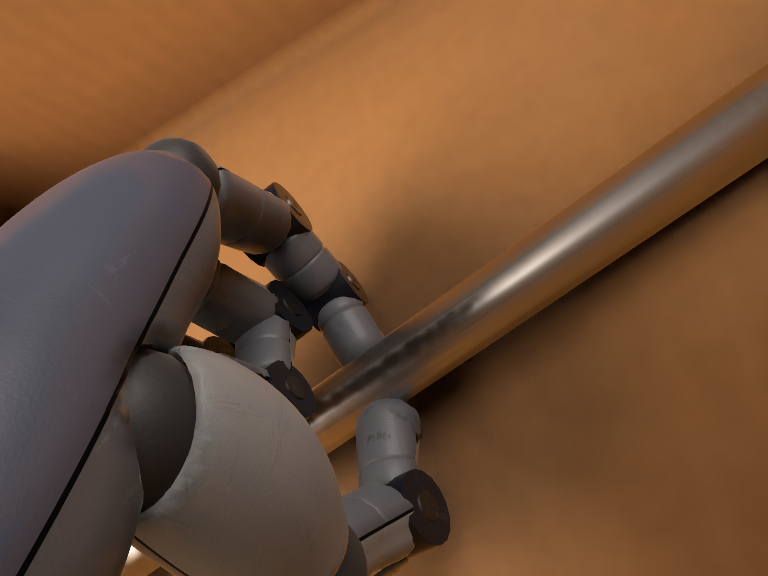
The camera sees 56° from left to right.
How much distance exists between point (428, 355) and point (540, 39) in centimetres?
9.4

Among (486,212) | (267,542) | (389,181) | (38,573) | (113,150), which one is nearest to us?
(38,573)

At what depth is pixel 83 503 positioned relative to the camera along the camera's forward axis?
0.260 feet

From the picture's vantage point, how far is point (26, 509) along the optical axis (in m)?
0.074

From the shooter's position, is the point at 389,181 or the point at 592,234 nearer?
the point at 592,234

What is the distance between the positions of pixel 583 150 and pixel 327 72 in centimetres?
10.2

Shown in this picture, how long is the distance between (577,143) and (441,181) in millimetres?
39

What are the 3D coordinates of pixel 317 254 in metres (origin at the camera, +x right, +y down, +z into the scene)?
(-0.017, -0.009, 0.185)

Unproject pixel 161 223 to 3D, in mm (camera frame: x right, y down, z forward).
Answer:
(-35, -10, 113)

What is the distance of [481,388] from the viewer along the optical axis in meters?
0.175

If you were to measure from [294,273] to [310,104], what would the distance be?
8.3 cm

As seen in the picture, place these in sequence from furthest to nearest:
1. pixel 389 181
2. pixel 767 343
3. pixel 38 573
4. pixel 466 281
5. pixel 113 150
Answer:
pixel 113 150, pixel 389 181, pixel 466 281, pixel 767 343, pixel 38 573

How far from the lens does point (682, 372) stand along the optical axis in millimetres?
149

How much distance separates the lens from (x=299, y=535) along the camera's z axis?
108 mm

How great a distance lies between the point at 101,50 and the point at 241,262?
88mm

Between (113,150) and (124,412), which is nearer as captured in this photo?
(124,412)

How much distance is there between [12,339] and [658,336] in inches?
4.86

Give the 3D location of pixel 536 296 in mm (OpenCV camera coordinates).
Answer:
(33, 2, 159)

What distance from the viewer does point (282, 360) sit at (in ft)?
0.537

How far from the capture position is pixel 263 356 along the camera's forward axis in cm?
16.3

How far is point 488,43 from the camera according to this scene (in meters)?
0.207

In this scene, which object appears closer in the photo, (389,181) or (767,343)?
(767,343)

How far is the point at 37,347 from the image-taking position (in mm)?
85
